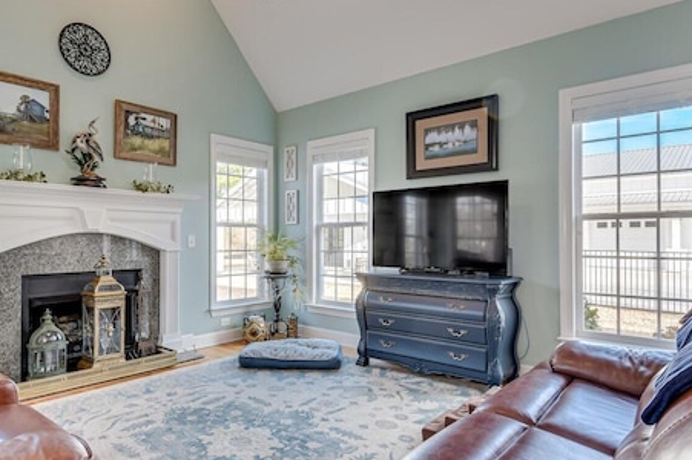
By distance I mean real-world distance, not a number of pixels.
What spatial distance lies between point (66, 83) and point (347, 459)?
3765mm

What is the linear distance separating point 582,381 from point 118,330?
11.8 ft

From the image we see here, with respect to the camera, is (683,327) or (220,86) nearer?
(683,327)

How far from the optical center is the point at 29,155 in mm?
3664

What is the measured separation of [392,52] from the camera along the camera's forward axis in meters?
4.60

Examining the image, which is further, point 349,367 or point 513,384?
point 349,367

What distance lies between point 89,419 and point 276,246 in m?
2.77

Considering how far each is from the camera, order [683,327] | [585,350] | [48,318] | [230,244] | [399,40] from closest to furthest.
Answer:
[683,327] → [585,350] → [48,318] → [399,40] → [230,244]

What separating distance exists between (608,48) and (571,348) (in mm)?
2448

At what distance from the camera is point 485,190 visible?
156 inches

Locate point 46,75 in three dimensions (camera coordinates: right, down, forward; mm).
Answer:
(-2557, -1316, 3750)

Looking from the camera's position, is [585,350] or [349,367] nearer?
[585,350]

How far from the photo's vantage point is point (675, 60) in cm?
343

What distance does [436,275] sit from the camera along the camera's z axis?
414 centimetres

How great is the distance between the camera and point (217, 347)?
16.3 ft

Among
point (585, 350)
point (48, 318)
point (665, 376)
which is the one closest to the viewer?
point (665, 376)

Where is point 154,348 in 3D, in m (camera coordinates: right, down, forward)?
(-1.88, 1.16, 4.42)

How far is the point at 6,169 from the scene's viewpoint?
11.6ft

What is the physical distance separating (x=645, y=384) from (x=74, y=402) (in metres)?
3.47

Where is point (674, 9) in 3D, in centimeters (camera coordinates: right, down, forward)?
(226, -153, 342)

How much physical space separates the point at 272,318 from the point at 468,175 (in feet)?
9.47

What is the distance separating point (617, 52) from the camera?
3.65 m

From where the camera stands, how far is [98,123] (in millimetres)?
4101
